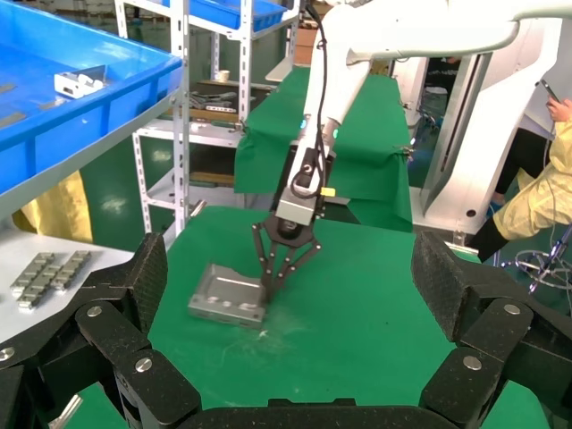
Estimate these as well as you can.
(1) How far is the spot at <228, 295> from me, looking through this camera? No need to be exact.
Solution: 22 inches.
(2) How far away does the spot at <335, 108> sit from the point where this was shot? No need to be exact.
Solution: 22 inches.
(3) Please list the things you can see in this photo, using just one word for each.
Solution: Robot, gripper, bin, shelves, table, person, cable
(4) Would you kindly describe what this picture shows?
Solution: A white robot arm with a black gripper reaches down to a grey metallic block on a green surface, with blue bins and metal shelves nearby and a person in yellow sleeves partly visible at the right.
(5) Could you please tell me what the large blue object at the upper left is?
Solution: A blue plastic bin
